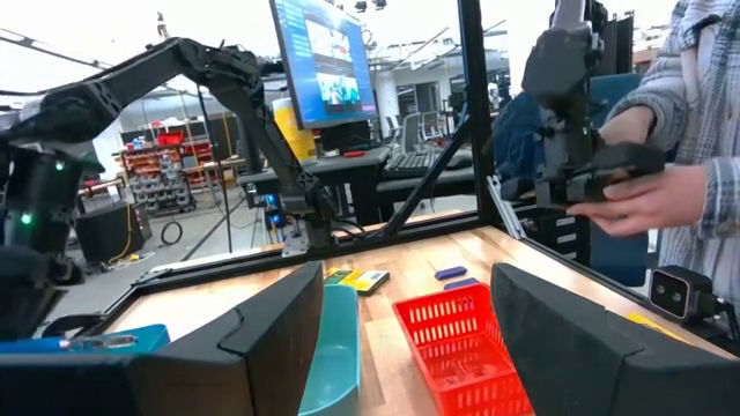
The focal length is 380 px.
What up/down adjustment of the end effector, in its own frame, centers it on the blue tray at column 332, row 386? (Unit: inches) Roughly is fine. Move 9 in down.
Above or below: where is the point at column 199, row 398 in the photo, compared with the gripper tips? The point at column 199, row 398 appears below the gripper tips in the photo.
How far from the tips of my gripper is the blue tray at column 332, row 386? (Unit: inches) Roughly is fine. It's 12 in.
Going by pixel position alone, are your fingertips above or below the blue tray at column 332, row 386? In the camera image, the fingertips are above the blue tray at column 332, row 386.
